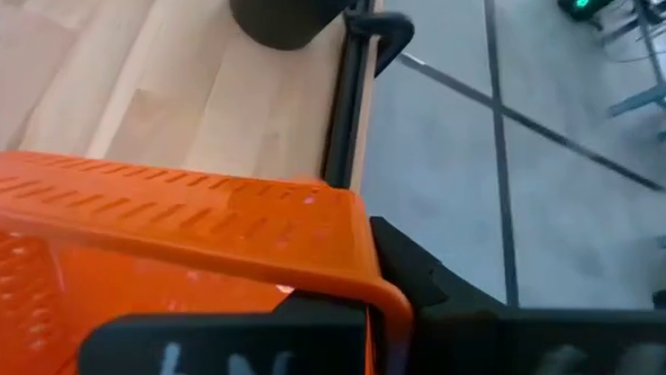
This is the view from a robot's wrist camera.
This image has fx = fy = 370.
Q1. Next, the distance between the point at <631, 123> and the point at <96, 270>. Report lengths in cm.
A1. 359 centimeters

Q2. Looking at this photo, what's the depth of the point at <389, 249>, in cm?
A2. 9 centimeters

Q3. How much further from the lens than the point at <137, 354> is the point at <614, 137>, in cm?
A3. 255 centimeters

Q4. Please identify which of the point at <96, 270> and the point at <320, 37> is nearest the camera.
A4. the point at <96, 270>

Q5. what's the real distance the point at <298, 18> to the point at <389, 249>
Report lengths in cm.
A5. 24 centimeters

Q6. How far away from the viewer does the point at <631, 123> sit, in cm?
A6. 279 centimeters

